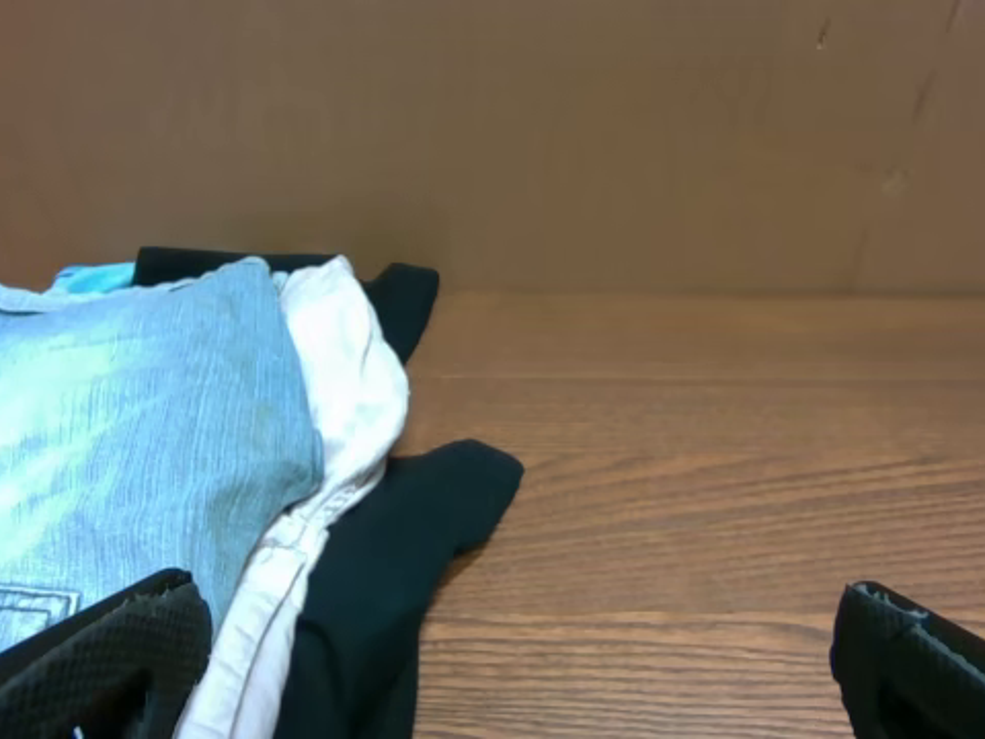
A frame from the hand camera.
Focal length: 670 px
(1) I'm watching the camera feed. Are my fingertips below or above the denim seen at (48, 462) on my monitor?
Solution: In the photo, the fingertips are below the denim seen at (48, 462).
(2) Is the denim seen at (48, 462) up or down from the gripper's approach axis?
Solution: Go down.
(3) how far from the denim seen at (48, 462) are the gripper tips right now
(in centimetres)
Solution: My estimate: 26.3 centimeters.
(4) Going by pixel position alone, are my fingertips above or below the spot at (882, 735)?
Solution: In the 2D image, the fingertips are above the spot at (882, 735).
